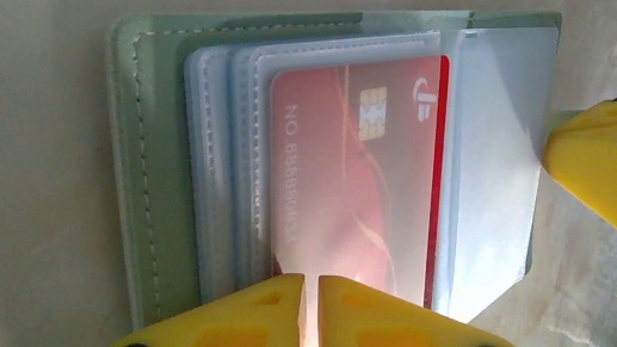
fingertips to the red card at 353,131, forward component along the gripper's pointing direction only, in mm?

17 millimetres

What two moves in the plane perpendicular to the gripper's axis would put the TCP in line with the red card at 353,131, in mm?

Right 9 millimetres and up 29 millimetres

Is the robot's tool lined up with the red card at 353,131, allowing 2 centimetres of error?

No

